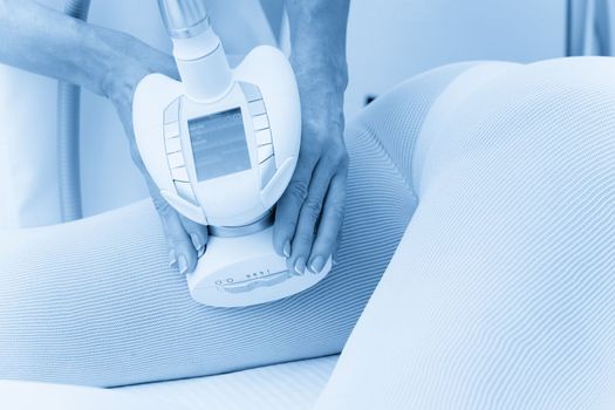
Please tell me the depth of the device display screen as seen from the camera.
4.7 ft
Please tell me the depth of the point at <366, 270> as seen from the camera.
5.2 ft
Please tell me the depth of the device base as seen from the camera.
4.9 ft
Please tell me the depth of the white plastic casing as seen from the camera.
4.6 ft
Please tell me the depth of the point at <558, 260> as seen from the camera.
4.3 ft
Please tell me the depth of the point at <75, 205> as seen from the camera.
6.3 ft
